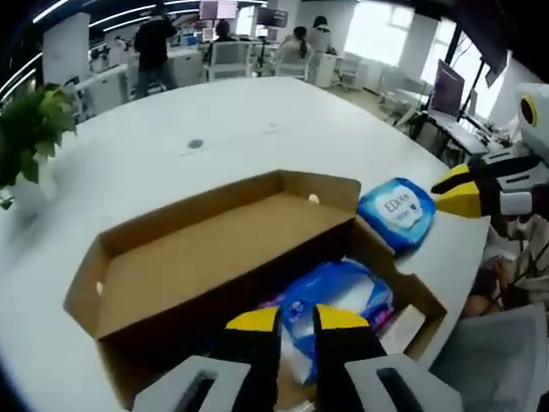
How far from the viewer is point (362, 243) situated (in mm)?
220

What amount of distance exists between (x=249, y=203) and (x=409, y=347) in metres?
0.288

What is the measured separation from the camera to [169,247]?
233 millimetres

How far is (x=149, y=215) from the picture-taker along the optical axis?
0.819 feet

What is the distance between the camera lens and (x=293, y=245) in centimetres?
19.1

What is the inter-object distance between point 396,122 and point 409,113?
23.3cm

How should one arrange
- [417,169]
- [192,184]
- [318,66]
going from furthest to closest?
1. [318,66]
2. [417,169]
3. [192,184]

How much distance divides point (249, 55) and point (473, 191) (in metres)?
2.632

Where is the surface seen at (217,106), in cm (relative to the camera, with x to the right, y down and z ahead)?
(-19.7, -33.4, 64.0)

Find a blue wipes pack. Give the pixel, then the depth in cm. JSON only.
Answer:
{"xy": [397, 212], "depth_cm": 30.5}

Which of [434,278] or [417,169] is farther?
[417,169]

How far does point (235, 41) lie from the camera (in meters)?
1.817

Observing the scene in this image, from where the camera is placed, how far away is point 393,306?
0.643 feet

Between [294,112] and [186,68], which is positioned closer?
[294,112]

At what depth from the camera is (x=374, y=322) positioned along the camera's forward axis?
0.572 ft

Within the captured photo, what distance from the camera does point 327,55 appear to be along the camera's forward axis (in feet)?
10.514

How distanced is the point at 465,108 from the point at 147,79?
3.270m

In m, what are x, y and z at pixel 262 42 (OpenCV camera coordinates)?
(-0.287, -2.765, 2.818)
